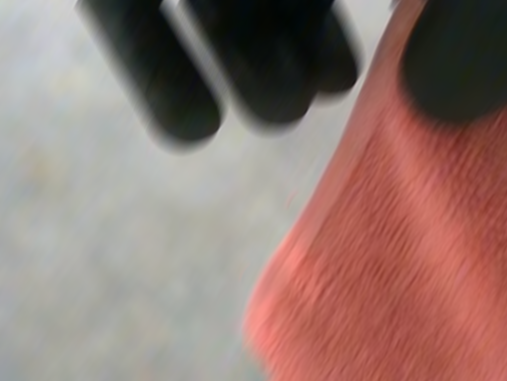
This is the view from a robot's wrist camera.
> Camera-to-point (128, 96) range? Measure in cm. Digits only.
68.2
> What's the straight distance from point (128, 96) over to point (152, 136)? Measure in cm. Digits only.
5.3
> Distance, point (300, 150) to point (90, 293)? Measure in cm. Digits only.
28.2
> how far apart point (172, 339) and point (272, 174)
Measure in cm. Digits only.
21.6
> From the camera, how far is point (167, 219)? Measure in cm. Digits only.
68.8
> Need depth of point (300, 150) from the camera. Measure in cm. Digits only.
71.7
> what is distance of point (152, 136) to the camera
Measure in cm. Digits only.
68.6
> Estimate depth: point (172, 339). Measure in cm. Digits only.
68.8
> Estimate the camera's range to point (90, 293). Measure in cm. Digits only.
67.4
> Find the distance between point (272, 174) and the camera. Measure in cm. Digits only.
71.1
